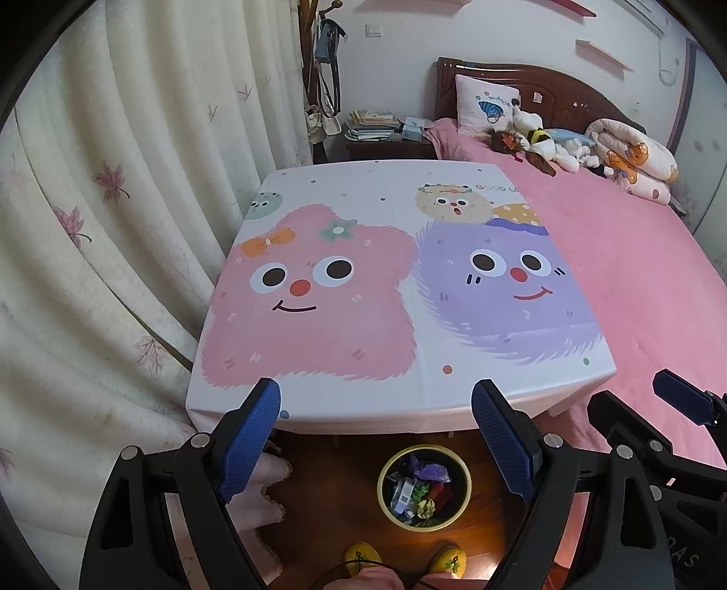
In camera coordinates, the surface at (309, 267) has a depth of 46.9 centimeters.
Looking through the camera, the cartoon-monster cloth at (390, 282) is about 44.0 centimeters away.
A straight line from the surface at (309, 267) to the cartoon-monster cloth at (390, 282) would be 14.4 centimeters long.
Depth comparison of the round bin at (463, 499) and the nightstand at (390, 150): the farther is the nightstand.
Of the surface at (254, 181) and the surface at (594, 368), the one in front from the camera's view is the surface at (594, 368).
Looking through the camera, the surface at (351, 528) is about 66.5 centimeters away.
The camera's distance to the surface at (402, 508) comes out to 60.0 centimeters.
